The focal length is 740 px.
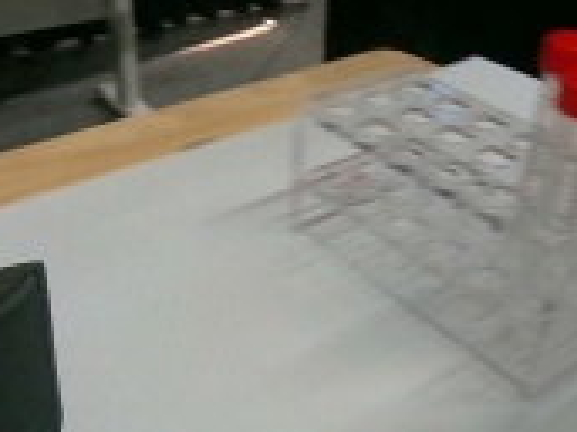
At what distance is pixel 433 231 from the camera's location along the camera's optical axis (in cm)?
36.9

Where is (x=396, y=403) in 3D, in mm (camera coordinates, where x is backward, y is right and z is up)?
(-281, 43, -74)

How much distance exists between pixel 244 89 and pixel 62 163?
167 mm

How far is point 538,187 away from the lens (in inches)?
10.23

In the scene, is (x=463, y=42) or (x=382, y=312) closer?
(x=382, y=312)

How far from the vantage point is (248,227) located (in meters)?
0.384

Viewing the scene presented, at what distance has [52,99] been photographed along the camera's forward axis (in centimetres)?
195.9

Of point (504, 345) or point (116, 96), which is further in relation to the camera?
point (116, 96)

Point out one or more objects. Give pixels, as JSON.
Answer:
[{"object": "clear rack", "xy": [463, 224]}]

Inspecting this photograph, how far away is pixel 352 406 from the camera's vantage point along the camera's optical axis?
11.02 inches

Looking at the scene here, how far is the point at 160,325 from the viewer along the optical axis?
1.043 ft

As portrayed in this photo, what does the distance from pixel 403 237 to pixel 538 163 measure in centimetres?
12.1

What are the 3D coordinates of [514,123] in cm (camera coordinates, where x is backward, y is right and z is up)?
(-34.0, 10.6, 4.3)

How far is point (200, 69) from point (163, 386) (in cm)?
195.9

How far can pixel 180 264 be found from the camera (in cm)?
35.6

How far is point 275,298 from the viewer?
336 millimetres

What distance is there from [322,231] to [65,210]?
0.445 ft

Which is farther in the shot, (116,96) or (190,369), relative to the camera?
(116,96)
